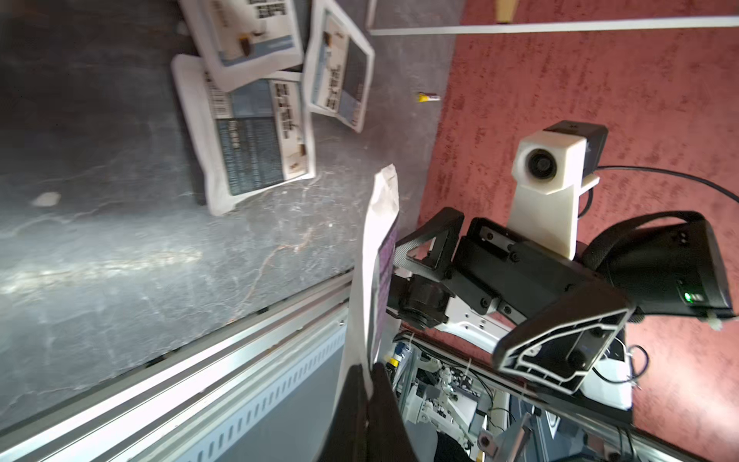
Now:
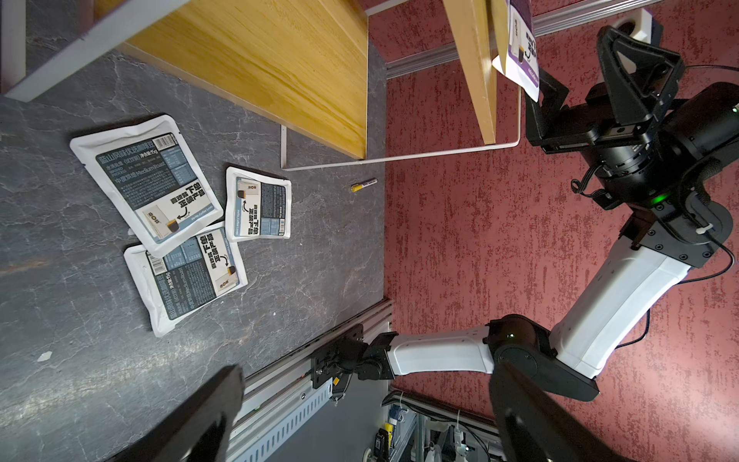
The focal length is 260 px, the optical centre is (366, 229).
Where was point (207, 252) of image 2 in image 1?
[279, 111]
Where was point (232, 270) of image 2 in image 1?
[303, 151]
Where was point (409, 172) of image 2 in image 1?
[470, 96]
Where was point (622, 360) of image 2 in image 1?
[661, 340]
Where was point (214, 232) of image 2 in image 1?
[290, 84]
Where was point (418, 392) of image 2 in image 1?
[429, 335]
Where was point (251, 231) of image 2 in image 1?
[329, 103]
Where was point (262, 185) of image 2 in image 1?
[349, 39]
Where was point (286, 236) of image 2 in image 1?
[358, 128]
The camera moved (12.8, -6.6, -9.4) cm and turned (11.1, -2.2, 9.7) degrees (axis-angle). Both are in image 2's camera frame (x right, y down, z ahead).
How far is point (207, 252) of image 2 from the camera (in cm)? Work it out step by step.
Same point in image 1: (279, 111)
Lens distortion: small, but non-square pixels can throw off triangulation
Estimated depth ≈ 33.7 cm
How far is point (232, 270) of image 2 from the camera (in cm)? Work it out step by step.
Same point in image 1: (303, 151)
Lens distortion: small
Without the rotation = (303, 151) rotated by (-11.1, 2.2, -9.7) degrees = (308, 214)
Parallax in x = 308 - 232 = 76 px
Pixels from centre = 308 - 366 = -58 px
Depth = (focal length · move right - pixels from centre · move ahead) / parallax = (260 · 12.8 - (-58) · (-9.4)) / 76 = (3328 - 545.2) / 76 = 2782.8 / 76 = 36.6 cm
